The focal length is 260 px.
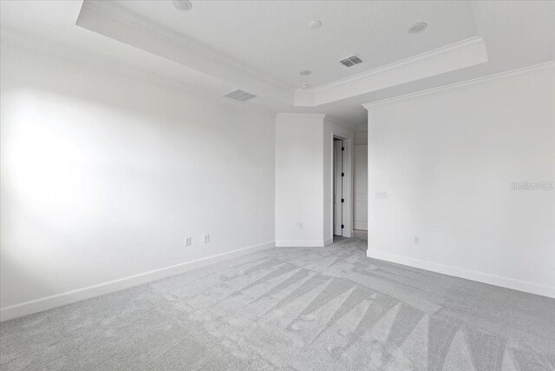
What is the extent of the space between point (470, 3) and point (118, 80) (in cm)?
384

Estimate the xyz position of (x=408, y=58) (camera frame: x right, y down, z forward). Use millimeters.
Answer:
(1735, -1683, 3422)

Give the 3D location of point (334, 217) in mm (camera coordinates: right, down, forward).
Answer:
(1390, 785, 6301)

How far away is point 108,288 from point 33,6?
112 inches

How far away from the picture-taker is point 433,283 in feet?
11.1

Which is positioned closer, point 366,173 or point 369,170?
point 369,170

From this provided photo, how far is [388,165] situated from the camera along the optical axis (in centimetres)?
443

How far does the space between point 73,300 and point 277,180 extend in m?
3.61

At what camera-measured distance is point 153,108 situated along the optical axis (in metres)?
3.50

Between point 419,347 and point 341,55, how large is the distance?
10.7 feet

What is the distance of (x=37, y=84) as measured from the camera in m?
2.64

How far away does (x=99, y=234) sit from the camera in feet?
9.94

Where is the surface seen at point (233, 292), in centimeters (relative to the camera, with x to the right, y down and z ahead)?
(-52, 127, 306)

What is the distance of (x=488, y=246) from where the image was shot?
3.44 m

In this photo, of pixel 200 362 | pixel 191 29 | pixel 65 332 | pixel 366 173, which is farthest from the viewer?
pixel 366 173

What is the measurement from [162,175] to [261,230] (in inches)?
85.5

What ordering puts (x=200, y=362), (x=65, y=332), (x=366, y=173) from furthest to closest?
(x=366, y=173) → (x=65, y=332) → (x=200, y=362)

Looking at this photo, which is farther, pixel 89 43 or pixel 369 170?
pixel 369 170

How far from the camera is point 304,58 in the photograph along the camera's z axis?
3.45m

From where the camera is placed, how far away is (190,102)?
3889mm

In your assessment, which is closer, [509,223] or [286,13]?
[286,13]

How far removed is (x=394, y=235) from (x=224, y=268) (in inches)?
112

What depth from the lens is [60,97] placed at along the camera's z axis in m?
2.78
